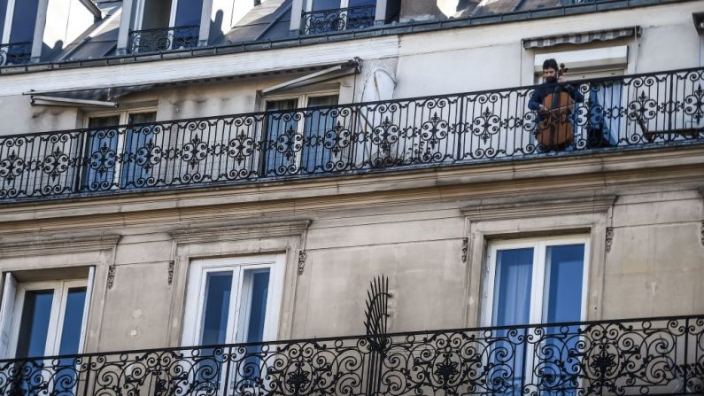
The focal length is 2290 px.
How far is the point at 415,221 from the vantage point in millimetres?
26062

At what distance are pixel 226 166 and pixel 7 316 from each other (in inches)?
128

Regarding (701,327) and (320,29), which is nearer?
(701,327)

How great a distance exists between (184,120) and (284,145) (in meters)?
1.26

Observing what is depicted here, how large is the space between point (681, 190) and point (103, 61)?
816 cm

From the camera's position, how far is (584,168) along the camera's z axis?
2528 centimetres

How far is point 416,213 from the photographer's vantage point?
2609 centimetres

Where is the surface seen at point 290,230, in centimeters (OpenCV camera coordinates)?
(-71, 38, 2652)

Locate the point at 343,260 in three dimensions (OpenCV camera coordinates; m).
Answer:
(-0.10, 0.72, 26.16)

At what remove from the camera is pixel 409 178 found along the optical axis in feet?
85.6

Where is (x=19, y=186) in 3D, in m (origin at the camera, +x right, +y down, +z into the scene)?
(-4.11, -0.14, 28.23)

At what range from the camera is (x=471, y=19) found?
90.6 ft

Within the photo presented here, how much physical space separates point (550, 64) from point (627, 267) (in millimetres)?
2621

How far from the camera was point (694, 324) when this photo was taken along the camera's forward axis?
23.7 meters

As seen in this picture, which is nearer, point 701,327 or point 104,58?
point 701,327

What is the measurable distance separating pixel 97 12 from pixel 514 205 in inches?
320

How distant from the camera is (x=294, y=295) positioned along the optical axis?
26.1m

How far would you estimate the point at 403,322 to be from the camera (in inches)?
1003

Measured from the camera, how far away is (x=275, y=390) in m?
24.9

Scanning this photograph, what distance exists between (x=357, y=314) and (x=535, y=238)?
2.17 metres
